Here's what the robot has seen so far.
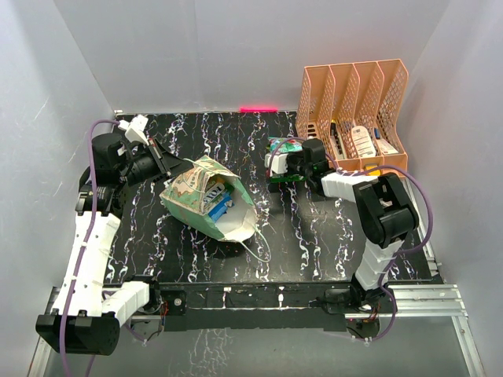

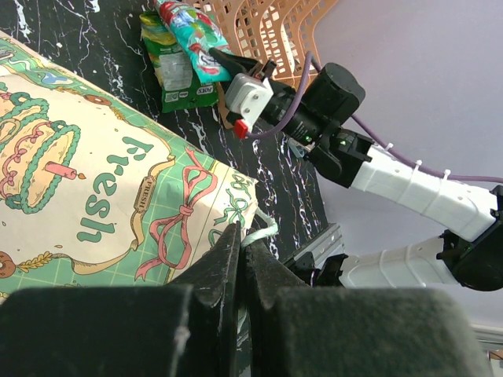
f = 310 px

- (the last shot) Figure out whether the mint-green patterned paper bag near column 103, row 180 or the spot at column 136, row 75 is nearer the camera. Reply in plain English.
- Of the spot at column 136, row 75 and the mint-green patterned paper bag near column 103, row 180, the shallower in depth is the mint-green patterned paper bag near column 103, row 180.
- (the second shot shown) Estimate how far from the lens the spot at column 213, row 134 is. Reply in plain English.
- The z-distance from the camera to the spot at column 213, row 134 is 58 cm.
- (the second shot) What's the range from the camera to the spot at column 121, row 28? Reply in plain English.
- The spot at column 121, row 28 is at a depth of 46 cm.
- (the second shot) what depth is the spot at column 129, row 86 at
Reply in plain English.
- The estimated depth of the spot at column 129, row 86 from the camera is 46 cm.
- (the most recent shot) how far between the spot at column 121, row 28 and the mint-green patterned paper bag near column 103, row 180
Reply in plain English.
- The real-world distance between the spot at column 121, row 28 and the mint-green patterned paper bag near column 103, row 180 is approximately 37 cm.
